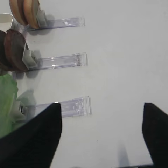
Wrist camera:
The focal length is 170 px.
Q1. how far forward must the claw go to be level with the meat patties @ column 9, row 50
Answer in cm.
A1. 23 cm.

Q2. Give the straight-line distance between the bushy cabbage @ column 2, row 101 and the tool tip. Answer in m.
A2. 0.22 m.

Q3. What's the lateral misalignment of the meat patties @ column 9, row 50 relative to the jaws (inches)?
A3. 7 in left.

